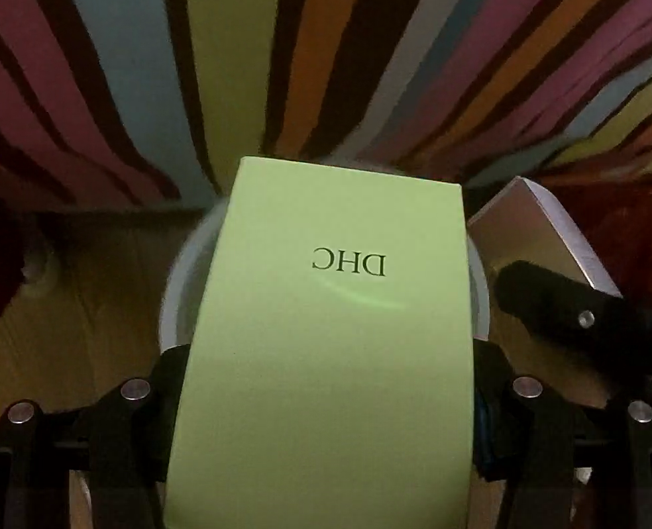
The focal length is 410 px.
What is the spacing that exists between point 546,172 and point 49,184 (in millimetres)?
407

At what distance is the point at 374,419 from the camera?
0.219 feet

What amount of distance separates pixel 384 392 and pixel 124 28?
5.20 inches

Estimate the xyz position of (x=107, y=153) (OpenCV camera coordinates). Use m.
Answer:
(-0.119, -0.057, 0.193)

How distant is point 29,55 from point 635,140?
40.8 centimetres

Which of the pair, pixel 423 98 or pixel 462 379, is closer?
pixel 462 379

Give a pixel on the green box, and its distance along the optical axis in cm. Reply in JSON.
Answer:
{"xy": [330, 340], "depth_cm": 7.2}

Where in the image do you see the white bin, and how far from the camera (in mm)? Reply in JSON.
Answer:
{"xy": [177, 294], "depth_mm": 250}

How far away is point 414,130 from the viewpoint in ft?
0.709

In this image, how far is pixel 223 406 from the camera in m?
0.065

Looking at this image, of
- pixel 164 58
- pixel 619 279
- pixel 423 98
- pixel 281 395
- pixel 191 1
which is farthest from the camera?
pixel 619 279

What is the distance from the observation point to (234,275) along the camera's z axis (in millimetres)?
76

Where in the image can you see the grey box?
(536,228)

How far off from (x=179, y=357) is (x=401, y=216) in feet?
0.188

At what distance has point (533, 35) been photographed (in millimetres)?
133

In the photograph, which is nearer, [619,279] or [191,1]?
[191,1]

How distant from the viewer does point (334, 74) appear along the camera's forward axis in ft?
0.511

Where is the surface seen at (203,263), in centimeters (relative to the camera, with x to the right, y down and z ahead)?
(-8.4, 0.1, 27.0)

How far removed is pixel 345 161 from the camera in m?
0.259

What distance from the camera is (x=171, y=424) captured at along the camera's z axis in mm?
69
